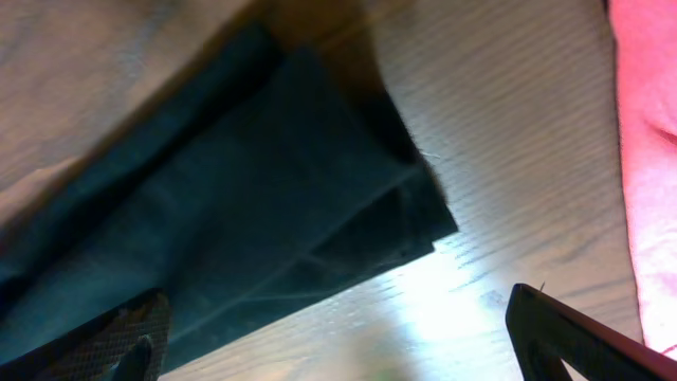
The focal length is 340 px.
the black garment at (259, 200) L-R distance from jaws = 1.2 inches to the left
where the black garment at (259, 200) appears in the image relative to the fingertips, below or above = above
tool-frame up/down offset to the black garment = 0.3 inches up
